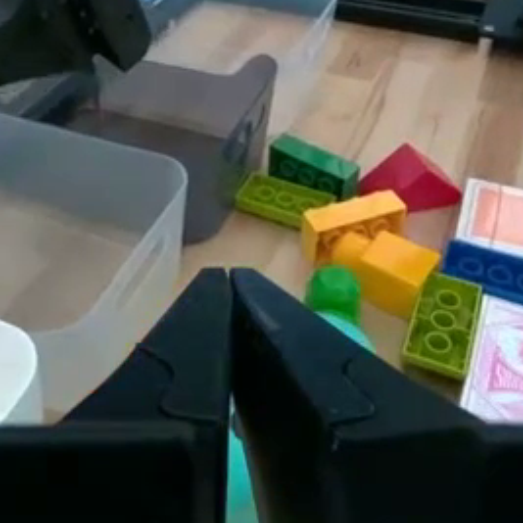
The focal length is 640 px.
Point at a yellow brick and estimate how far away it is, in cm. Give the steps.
Location: (371, 216)
Edge pixels: (303, 241), (403, 214)
Size in the image = sqrt((403 - 303)^2 + (241 - 214)^2) = 104 px
Actual size: about 6.6 cm
Depth = focal length * actual size / size in the image = 640 * 6.6 / 104 = 40.6 cm
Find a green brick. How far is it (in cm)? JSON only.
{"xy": [439, 328], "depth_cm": 34.0}
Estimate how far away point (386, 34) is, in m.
0.646
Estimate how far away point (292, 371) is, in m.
0.068
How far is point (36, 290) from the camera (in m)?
0.409
